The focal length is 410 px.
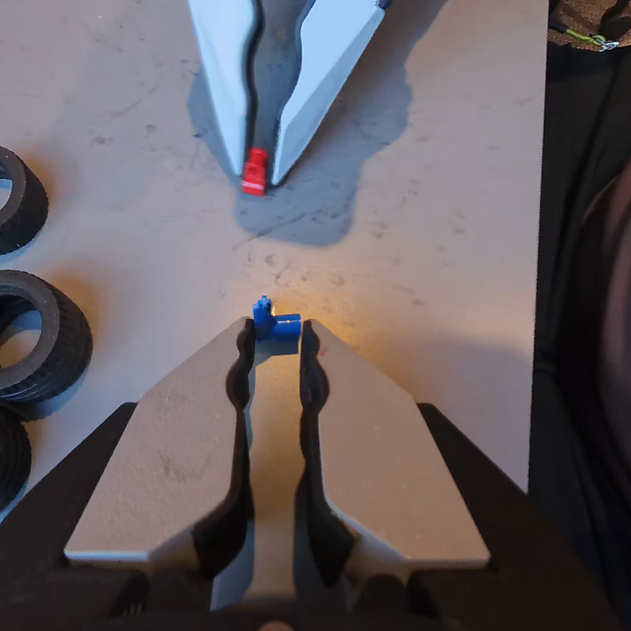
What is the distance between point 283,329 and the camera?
0.139m

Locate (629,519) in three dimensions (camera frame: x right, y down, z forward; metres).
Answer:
(0.163, 0.109, 0.219)

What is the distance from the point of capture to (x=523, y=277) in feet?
0.560

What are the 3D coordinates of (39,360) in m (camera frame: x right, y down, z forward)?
(-0.088, 0.015, 0.121)

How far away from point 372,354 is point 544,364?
5.89 inches

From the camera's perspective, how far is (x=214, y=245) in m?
0.165

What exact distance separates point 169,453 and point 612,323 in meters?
0.222

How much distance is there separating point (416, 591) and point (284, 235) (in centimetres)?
13.5

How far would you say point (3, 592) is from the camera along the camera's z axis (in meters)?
0.051

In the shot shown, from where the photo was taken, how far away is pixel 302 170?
180 mm

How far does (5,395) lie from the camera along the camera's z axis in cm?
12.0

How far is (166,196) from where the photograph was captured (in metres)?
0.171

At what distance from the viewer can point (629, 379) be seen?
205mm

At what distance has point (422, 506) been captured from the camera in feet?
0.229

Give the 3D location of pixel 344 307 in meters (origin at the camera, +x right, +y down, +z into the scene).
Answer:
(0.010, -0.002, 0.160)
